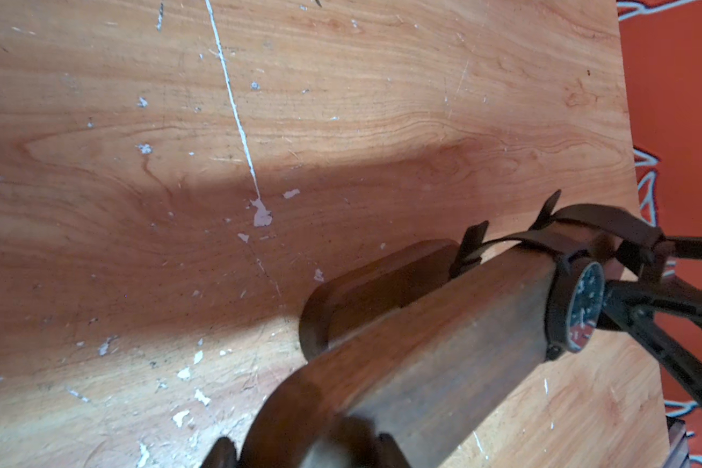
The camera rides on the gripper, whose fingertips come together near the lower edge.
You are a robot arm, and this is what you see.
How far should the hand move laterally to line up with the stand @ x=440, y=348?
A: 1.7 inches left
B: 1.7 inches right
B
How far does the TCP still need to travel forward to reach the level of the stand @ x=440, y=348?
0.9 inches
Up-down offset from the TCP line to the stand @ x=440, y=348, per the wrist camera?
0.5 inches up
